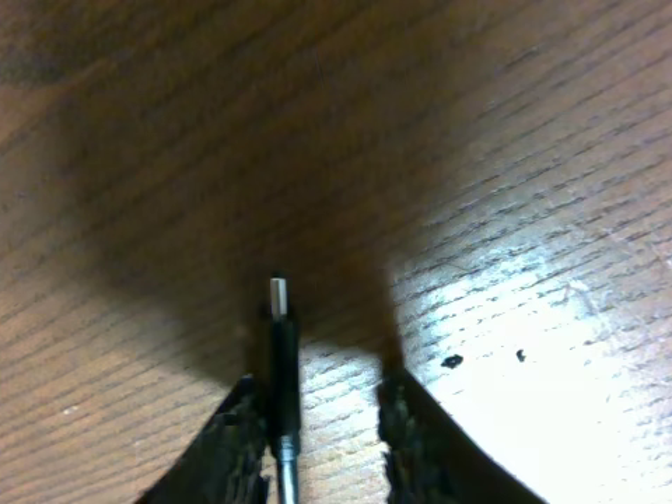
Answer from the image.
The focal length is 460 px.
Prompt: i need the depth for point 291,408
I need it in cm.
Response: The distance between the lens and point 291,408 is 9.2 centimetres.

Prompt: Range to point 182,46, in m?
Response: Measured from the camera, point 182,46 is 0.069 metres away.

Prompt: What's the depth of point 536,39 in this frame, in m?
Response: Point 536,39 has a depth from the camera of 0.068 metres.

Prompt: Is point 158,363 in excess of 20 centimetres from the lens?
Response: No

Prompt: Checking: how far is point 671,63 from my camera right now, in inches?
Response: Looking through the camera, point 671,63 is about 2.7 inches away.

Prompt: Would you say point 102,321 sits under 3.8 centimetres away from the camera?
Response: No

